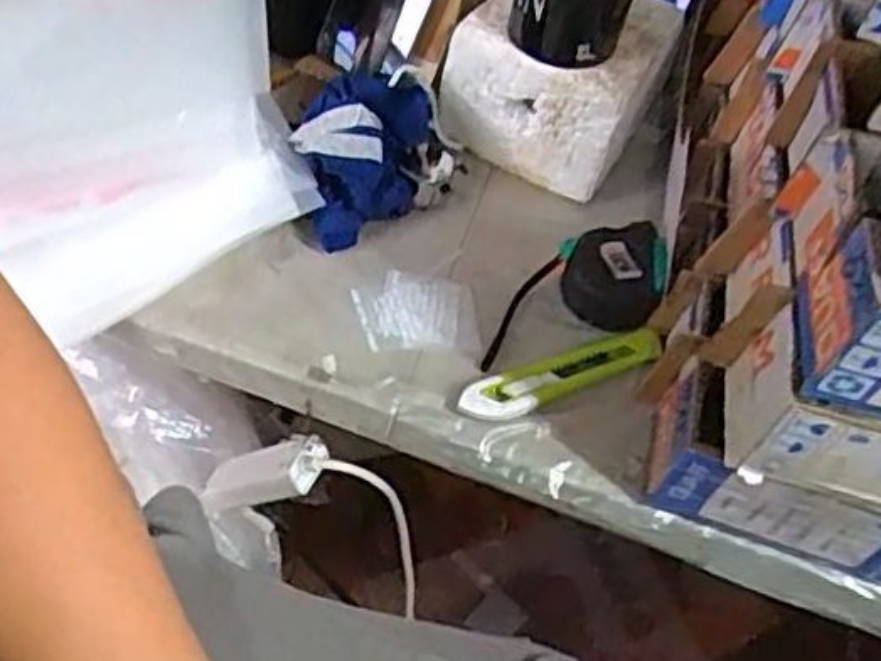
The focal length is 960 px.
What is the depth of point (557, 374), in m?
0.656
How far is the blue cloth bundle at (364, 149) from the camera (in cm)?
74.4
